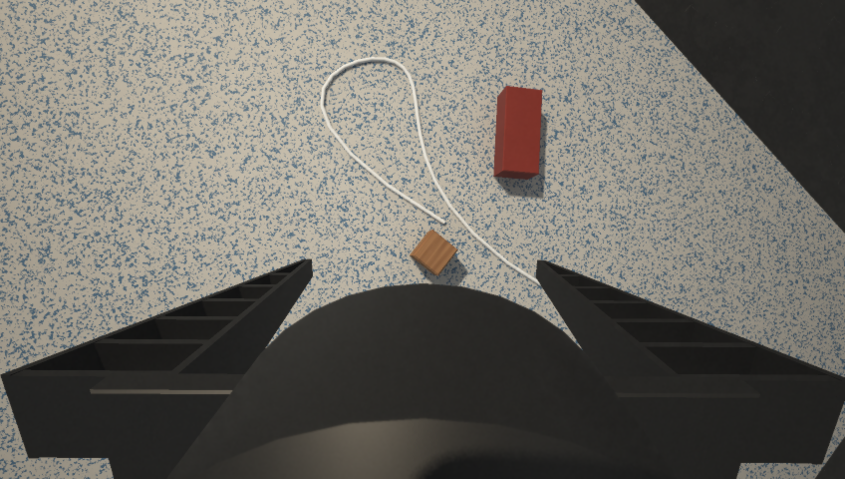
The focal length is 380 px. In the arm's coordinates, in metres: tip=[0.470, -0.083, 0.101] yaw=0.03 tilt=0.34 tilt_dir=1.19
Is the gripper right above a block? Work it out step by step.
Block: pixel (433, 252)
Where the gripper would land: (400, 262)
Error right in the picture ≈ 0.024 m
Error up in the picture ≈ 0.007 m
Picture right, in the arm's axes = (cos(yaw), sin(yaw)) = (cos(0.03), sin(0.03)) = (1.000, 0.030)
Picture up, in the arm's axes = (-sin(yaw), cos(yaw)) = (-0.030, 1.000)
Move = error right * picture right + error up * picture up = 0.024 * (1.000, 0.030) + 0.007 * (-0.030, 1.000) = (0.024, 0.008) m
Target = tip + move = (0.470, -0.083) + (0.024, 0.008) = (0.494, -0.075) m
Distance to move = sqrt(0.024^2 + 0.008^2) = 0.025 m
Lined up (within 0.02 m)? 0.025 >= 0.02, so no
